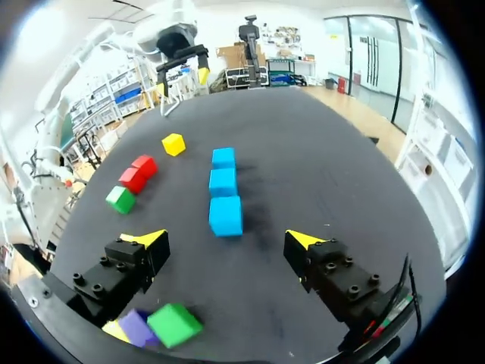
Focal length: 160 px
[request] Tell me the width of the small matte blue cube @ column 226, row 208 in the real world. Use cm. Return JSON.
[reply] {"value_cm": 3.1}
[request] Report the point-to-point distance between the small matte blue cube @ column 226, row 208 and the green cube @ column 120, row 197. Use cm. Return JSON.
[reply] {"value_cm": 15.9}
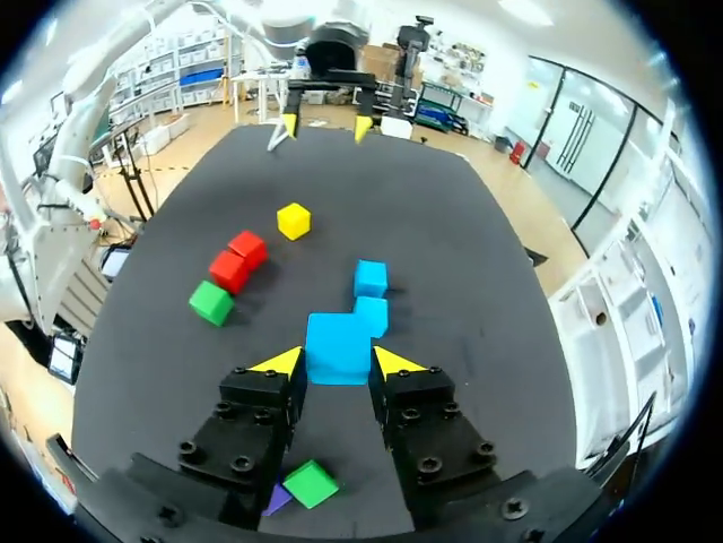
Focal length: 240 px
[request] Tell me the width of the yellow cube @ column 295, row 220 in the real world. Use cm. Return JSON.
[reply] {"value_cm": 4.6}
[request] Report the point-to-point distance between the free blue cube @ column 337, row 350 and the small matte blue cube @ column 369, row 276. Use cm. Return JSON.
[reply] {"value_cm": 15.1}
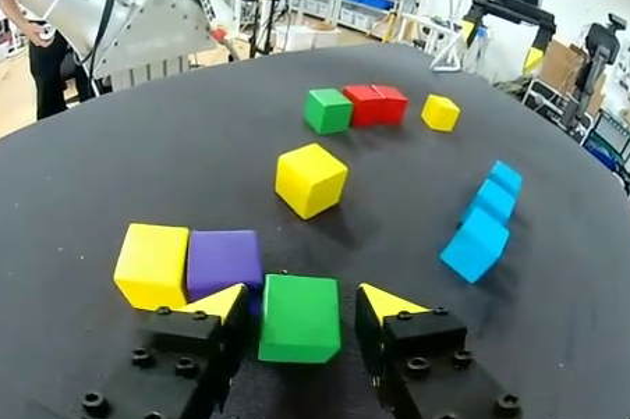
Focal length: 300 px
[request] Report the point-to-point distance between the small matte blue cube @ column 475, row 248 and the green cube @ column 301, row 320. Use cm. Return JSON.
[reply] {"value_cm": 11.4}
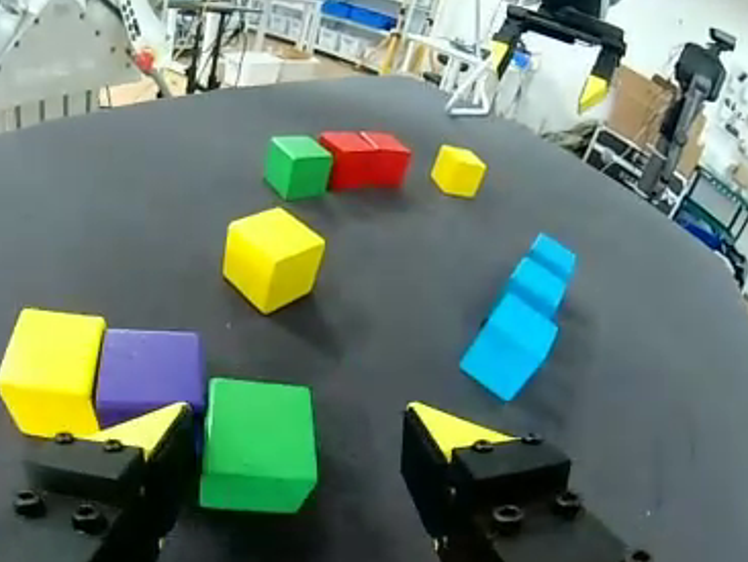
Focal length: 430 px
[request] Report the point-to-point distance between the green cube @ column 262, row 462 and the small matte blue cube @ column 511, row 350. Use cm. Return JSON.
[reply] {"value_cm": 11.7}
